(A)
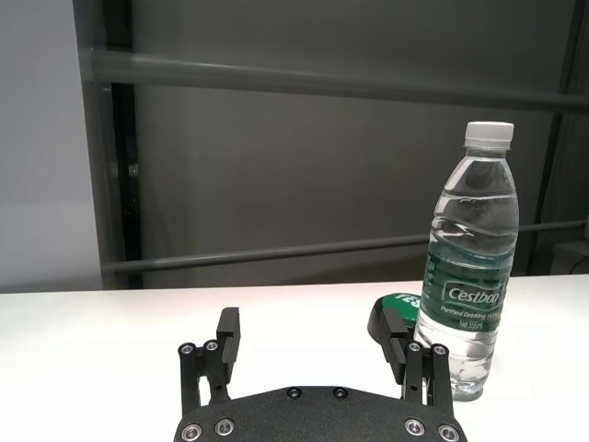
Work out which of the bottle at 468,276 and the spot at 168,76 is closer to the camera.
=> bottle at 468,276
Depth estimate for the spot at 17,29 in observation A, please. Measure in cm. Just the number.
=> 40.0
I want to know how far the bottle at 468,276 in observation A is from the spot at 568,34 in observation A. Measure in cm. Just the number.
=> 124.2
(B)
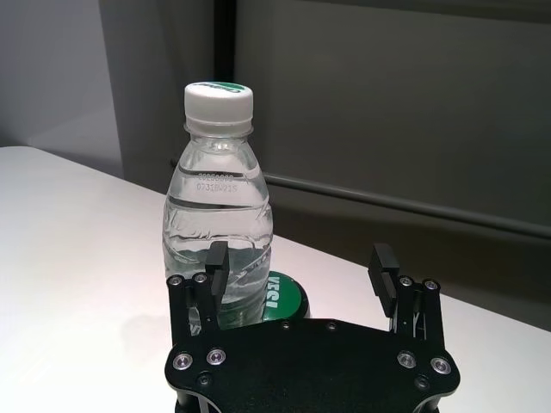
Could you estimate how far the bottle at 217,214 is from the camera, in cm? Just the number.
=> 16.6
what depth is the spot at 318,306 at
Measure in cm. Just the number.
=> 35.8
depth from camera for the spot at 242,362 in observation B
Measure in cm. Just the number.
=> 10.1
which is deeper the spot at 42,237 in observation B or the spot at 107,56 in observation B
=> spot at 107,56 in observation B
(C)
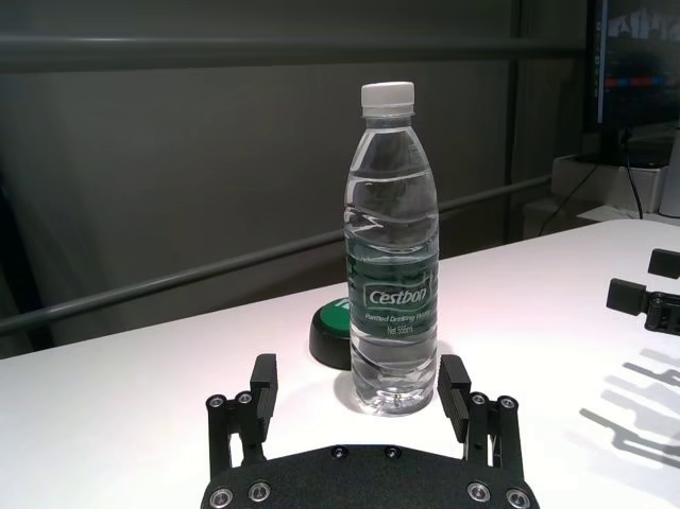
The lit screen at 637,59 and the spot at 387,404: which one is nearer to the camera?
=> spot at 387,404
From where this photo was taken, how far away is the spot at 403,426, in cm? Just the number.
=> 29.6
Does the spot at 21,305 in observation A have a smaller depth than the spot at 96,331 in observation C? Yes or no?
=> yes
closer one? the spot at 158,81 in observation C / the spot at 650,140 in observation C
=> spot at 158,81 in observation C
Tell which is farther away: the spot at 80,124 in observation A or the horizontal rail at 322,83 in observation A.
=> horizontal rail at 322,83 in observation A
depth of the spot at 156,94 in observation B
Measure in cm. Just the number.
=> 64.6
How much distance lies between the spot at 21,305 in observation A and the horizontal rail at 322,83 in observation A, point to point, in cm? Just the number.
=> 57.8
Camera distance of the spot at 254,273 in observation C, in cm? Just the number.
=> 100.2
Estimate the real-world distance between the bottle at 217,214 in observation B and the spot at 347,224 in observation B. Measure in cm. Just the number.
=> 81.9
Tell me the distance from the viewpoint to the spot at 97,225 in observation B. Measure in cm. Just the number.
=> 44.4
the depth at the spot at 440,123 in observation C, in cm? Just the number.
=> 114.6
